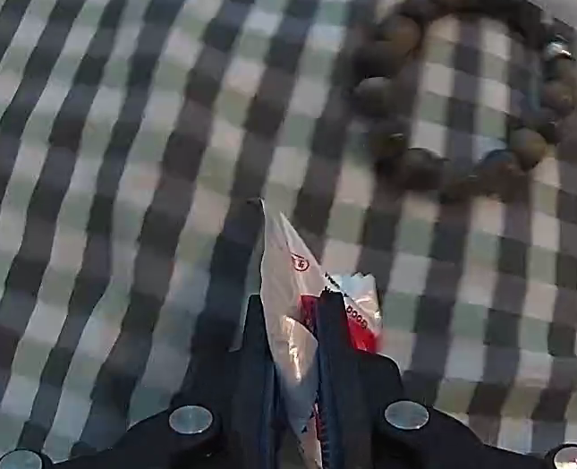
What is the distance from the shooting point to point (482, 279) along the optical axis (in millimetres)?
139

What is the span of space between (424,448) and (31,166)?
0.397 feet

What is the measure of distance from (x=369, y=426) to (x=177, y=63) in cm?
10.5

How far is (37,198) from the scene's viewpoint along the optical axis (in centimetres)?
13.7

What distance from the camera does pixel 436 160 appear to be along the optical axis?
5.72 inches

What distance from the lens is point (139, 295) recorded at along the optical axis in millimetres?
127

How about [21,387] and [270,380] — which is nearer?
[270,380]

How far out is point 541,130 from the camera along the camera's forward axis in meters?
0.151

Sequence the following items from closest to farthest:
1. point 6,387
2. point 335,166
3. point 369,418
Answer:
point 369,418 < point 6,387 < point 335,166

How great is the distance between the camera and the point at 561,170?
0.151 meters

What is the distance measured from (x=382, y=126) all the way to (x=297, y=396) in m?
0.080

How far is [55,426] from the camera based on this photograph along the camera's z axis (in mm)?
116

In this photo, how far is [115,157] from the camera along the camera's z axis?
13.7 cm

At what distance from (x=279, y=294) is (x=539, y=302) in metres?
0.075

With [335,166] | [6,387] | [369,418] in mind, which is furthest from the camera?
[335,166]

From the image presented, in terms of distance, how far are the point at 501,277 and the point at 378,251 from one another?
1.36 inches

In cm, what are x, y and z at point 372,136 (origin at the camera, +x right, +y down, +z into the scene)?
(2.3, -2.6, 14.7)

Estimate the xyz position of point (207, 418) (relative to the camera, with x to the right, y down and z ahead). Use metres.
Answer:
(-0.013, 0.029, 0.082)

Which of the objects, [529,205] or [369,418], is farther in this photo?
[529,205]

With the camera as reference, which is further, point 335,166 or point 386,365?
point 335,166

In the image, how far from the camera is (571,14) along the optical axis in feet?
0.537

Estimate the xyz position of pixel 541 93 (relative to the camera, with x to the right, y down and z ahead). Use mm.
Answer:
(80, -43, 156)
